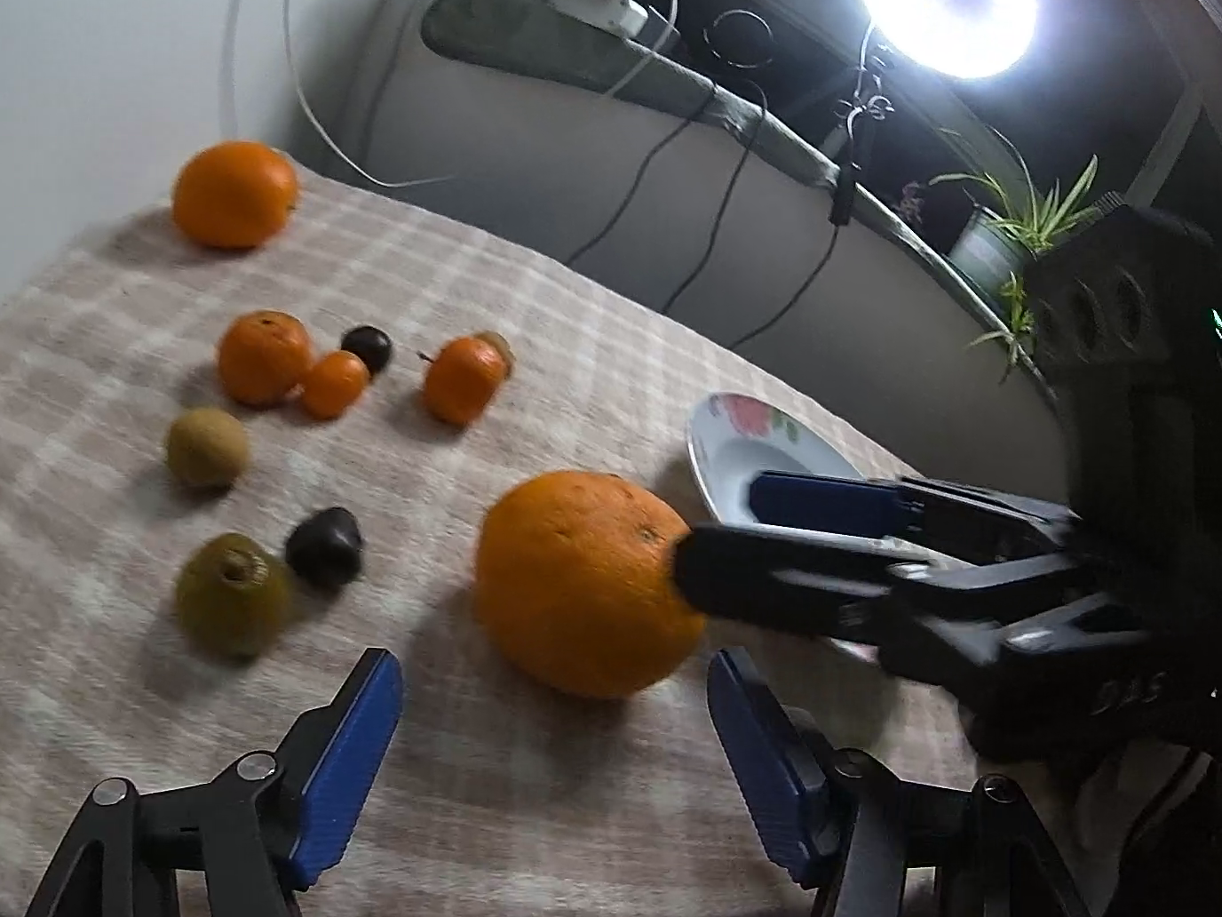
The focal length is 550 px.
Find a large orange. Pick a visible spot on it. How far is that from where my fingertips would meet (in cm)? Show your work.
Where the fingertips would meet: pixel (557, 657), depth ~ 13.1 cm
Large orange: pixel (587, 579), depth ~ 14.0 cm
Forward = object depth - fingertip depth = 14.0 - 13.1 = 0.9 cm
Right of the fingertips ~ 0.8 cm
Down from the fingertips ~ -1.8 cm
Straight-line distance = sqrt(forward**2 + right**2 + down**2) = sqrt(0.9**2 + 0.8**2 + (-1.8)**2) = 2.2 cm
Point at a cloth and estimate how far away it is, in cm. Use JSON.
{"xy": [480, 855], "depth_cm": 12.8}
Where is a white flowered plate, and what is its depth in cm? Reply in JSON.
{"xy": [718, 448], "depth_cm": 27.9}
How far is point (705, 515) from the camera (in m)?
0.271
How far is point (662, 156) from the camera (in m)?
0.434
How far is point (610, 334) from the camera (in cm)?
35.3
